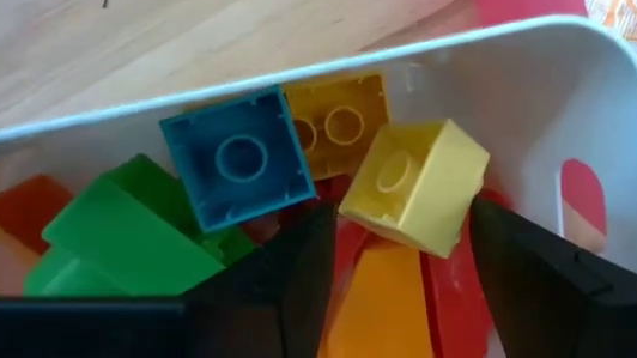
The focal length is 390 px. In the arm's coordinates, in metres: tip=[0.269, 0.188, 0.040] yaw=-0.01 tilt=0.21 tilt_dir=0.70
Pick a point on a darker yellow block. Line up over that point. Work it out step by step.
Darker yellow block: at (334, 121)
Going straight down, the gripper lands at: (406, 214)
Gap right in the picture: about -0.018 m
Gap up in the picture: about 0.023 m
Picture right, in the arm's axes = (cos(yaw), sin(yaw)) = (cos(-0.01), sin(-0.01)) = (1.000, -0.010)
Picture up, in the arm's axes = (-sin(yaw), cos(yaw)) = (0.010, 1.000)
Move = gap right * picture right + gap up * picture up = -0.018 * (1.000, -0.010) + 0.023 * (0.010, 1.000) = (-0.018, 0.023) m
Goal = tip + move = (0.269, 0.188) + (-0.018, 0.023) = (0.251, 0.211) m
Length of the move = sqrt((-0.018)^2 + 0.023^2) = 0.029 m
Lined up already (within 0.02 m)? 0.029 >= 0.02, so no
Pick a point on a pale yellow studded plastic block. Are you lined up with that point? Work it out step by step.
Pale yellow studded plastic block: at (414, 187)
Going straight down, the gripper lands at: (406, 214)
Gap right in the picture: about 0.000 m
Gap up in the picture: about 0.011 m
Picture right, in the arm's axes = (cos(yaw), sin(yaw)) = (cos(-0.01), sin(-0.01)) = (1.000, -0.010)
Picture up, in the arm's axes = (-sin(yaw), cos(yaw)) = (0.010, 1.000)
Move = gap right * picture right + gap up * picture up = 0.000 * (1.000, -0.010) + 0.011 * (0.010, 1.000) = (0.000, 0.011) m
Goal = tip + move = (0.269, 0.188) + (0.000, 0.011) = (0.269, 0.199) m
Length of the move = sqrt(0.000^2 + 0.011^2) = 0.011 m
Lined up (within 0.02 m)? 0.011 < 0.02, so yes
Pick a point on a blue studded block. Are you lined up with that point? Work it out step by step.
Blue studded block: at (238, 158)
Going straight down, the gripper lands at: (406, 214)
Gap right in the picture: about -0.046 m
Gap up in the picture: about 0.016 m
Picture right, in the arm's axes = (cos(yaw), sin(yaw)) = (cos(-0.01), sin(-0.01)) = (1.000, -0.010)
Picture up, in the arm's axes = (-sin(yaw), cos(yaw)) = (0.010, 1.000)
Move = gap right * picture right + gap up * picture up = -0.046 * (1.000, -0.010) + 0.016 * (0.010, 1.000) = (-0.046, 0.016) m
Goal = tip + move = (0.269, 0.188) + (-0.046, 0.016) = (0.223, 0.204) m
Length of the move = sqrt((-0.046)^2 + 0.016^2) = 0.049 m
Lined up (within 0.02 m)? 0.049 >= 0.02, so no
